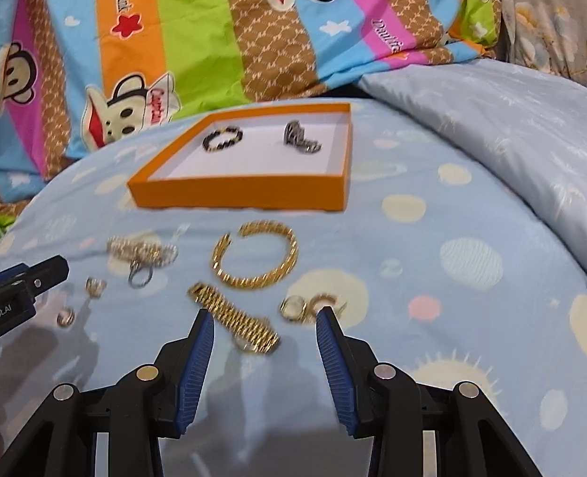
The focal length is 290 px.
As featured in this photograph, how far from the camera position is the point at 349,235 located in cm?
20.4

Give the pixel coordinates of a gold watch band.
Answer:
[235, 317]

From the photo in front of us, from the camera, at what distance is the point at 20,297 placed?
0.325ft

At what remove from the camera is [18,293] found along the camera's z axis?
0.097 metres

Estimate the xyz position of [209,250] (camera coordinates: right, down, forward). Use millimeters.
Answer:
(-62, 9, 208)

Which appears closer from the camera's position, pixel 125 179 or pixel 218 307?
pixel 218 307

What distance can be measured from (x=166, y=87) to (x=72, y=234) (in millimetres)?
358

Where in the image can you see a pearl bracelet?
(143, 251)

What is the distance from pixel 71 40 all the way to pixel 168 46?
0.227 metres

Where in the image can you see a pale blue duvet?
[523,126]

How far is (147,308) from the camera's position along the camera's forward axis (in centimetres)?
17.4

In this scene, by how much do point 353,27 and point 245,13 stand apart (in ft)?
0.725

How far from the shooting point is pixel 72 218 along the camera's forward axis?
0.283m

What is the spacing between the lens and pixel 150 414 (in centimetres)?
5.8

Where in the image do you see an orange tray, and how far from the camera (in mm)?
(235, 195), 234 mm

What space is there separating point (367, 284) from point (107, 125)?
1.786 ft

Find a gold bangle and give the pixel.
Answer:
(256, 255)

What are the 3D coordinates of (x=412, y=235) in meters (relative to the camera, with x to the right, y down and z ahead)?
(0.086, -0.003, 0.198)

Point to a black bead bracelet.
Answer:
(222, 138)

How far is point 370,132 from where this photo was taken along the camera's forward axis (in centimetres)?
34.5

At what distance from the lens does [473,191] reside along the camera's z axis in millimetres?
230

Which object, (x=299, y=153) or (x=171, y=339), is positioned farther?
(x=299, y=153)

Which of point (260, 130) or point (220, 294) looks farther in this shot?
point (260, 130)
